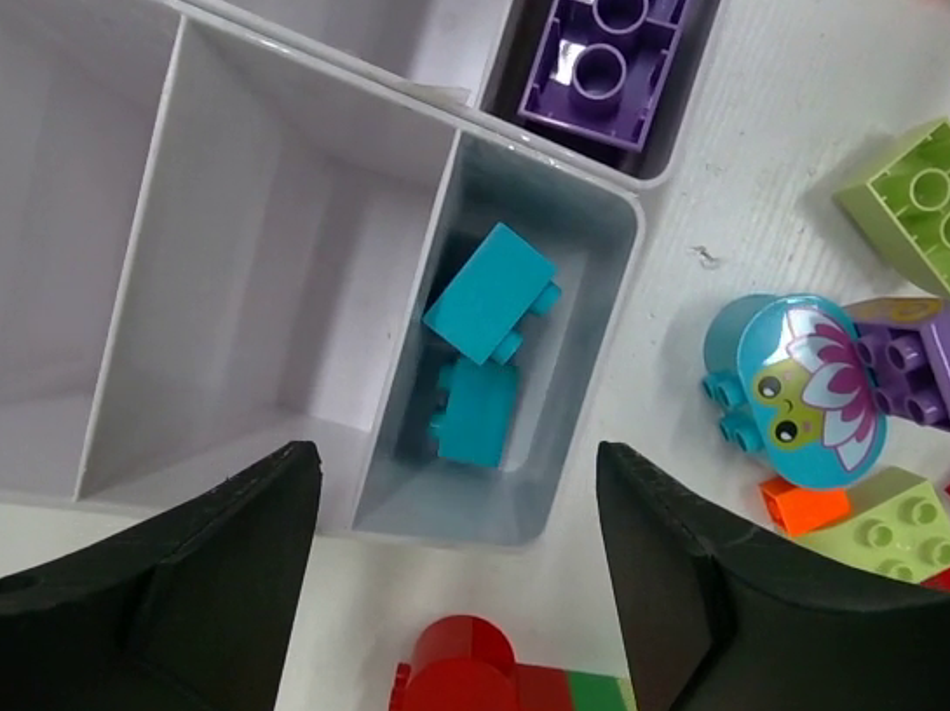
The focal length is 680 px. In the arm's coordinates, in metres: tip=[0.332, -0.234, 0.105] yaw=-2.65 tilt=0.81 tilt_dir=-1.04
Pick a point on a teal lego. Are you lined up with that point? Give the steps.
Teal lego: at (502, 284)
Spot straight below the gripper: (467, 421)
Offset right in the picture: about 0.010 m
Offset up in the picture: about 0.039 m
Picture right, in the arm's axes = (cos(yaw), sin(yaw)) = (cos(-2.65), sin(-2.65)) = (-0.882, -0.472)
Picture up, in the arm's axes = (-sin(yaw), cos(yaw)) = (0.472, -0.882)
Move = offset right * picture right + offset up * picture up = 0.010 * (-0.882, -0.472) + 0.039 * (0.472, -0.882) = (0.010, -0.039) m
New position = tip + move = (0.332, -0.234) + (0.010, -0.039) = (0.342, -0.273) m
Distance to move = sqrt(0.010^2 + (-0.039)^2) = 0.040 m
Lined up (within 0.02 m)? 0.040 >= 0.02, so no
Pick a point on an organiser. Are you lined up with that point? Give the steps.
Organiser: at (189, 232)
Spot straight below the gripper: (467, 421)
Offset right in the picture: about -0.055 m
Offset up in the picture: about 0.049 m
Picture right, in the arm's axes = (cos(yaw), sin(yaw)) = (cos(-2.65), sin(-2.65)) = (-0.882, -0.472)
Picture up, in the arm's axes = (-sin(yaw), cos(yaw)) = (0.472, -0.882)
Move = offset right * picture right + offset up * picture up = -0.055 * (-0.882, -0.472) + 0.049 * (0.472, -0.882) = (0.072, -0.017) m
New position = tip + move = (0.332, -0.234) + (0.072, -0.017) = (0.404, -0.251) m
Distance to move = sqrt(0.072^2 + (-0.017)^2) = 0.074 m
Lined up (within 0.02 m)? 0.074 >= 0.02, so no
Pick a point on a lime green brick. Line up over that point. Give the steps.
Lime green brick: at (929, 206)
Spot straight below the gripper: (467, 421)
Offset right in the picture: about 0.145 m
Offset up in the picture: about 0.065 m
Picture right, in the arm's axes = (cos(yaw), sin(yaw)) = (cos(-2.65), sin(-2.65)) = (-0.882, -0.472)
Picture up, in the arm's axes = (-sin(yaw), cos(yaw)) = (0.472, -0.882)
Move = offset right * picture right + offset up * picture up = 0.145 * (-0.882, -0.472) + 0.065 * (0.472, -0.882) = (-0.097, -0.126) m
New position = tip + move = (0.332, -0.234) + (-0.097, -0.126) = (0.235, -0.360) m
Distance to move = sqrt((-0.097)^2 + (-0.126)^2) = 0.159 m
Lined up to begin with (within 0.02 m)? 0.159 >= 0.02, so no
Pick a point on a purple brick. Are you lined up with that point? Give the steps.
Purple brick: at (616, 23)
Spot straight below the gripper: (467, 421)
Offset right in the picture: about 0.040 m
Offset up in the picture: about 0.104 m
Picture right, in the arm's axes = (cos(yaw), sin(yaw)) = (cos(-2.65), sin(-2.65)) = (-0.882, -0.472)
Picture up, in the arm's axes = (-sin(yaw), cos(yaw)) = (0.472, -0.882)
Move = offset right * picture right + offset up * picture up = 0.040 * (-0.882, -0.472) + 0.104 * (0.472, -0.882) = (0.014, -0.111) m
New position = tip + move = (0.332, -0.234) + (0.014, -0.111) = (0.346, -0.345) m
Distance to move = sqrt(0.014^2 + (-0.111)^2) = 0.112 m
Lined up (within 0.02 m)? 0.112 >= 0.02, so no
